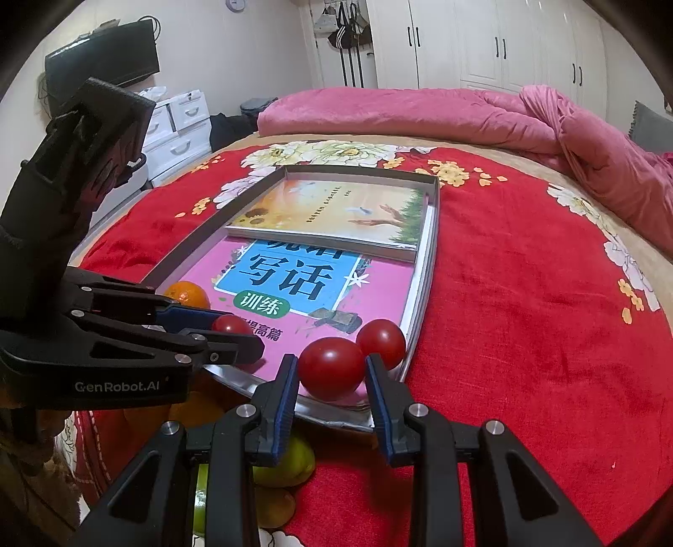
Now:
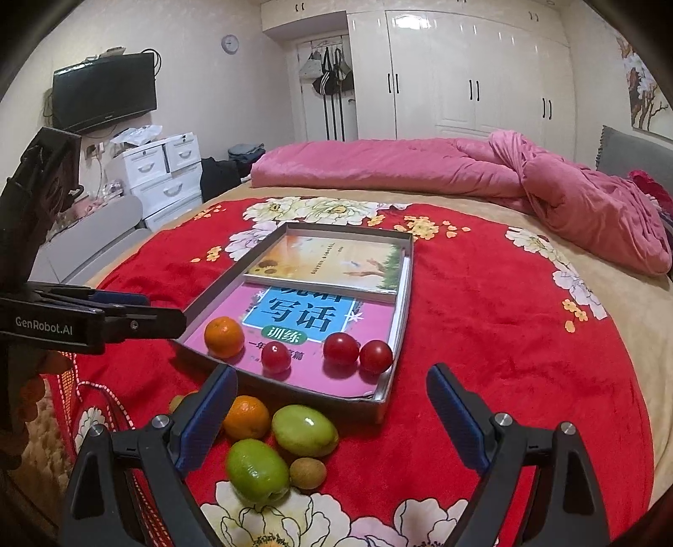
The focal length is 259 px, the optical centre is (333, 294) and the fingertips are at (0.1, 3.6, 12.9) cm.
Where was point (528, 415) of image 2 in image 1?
[578, 440]
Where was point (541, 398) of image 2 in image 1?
[596, 415]
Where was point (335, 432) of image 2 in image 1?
[310, 459]
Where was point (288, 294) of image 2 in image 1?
[275, 249]
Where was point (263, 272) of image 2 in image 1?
[248, 222]
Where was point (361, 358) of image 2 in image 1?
[361, 344]
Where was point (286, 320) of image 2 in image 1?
[266, 284]
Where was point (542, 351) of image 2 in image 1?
[600, 348]
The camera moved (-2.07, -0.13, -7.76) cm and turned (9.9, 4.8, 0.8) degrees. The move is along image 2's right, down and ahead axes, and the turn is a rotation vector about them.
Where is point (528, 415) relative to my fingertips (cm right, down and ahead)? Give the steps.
Same point in image 1: (578, 440)
Lens distortion: too large to triangulate
Depth by eye ≈ 15.5 cm
Right of the camera ≈ 16.6 cm
Down from the camera ≈ 10.3 cm
Offset = (right, down, depth) − fingertips = (16.6, 10.3, 15.5) − (0.1, 3.6, 12.9) = (16.5, 6.7, 2.6) cm
Would the fingertips close on that exact spot? no
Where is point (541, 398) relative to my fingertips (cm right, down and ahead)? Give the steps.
Same point in image 1: (596, 415)
Lens distortion: too large to triangulate
Depth by eye ≈ 16.4 cm
Right of the camera ≈ 18.9 cm
Down from the camera ≈ 9.5 cm
Offset = (right, down, depth) − fingertips = (18.9, 9.5, 16.4) − (0.1, 3.6, 12.9) = (18.8, 5.9, 3.5) cm
Would the fingertips close on that exact spot? no
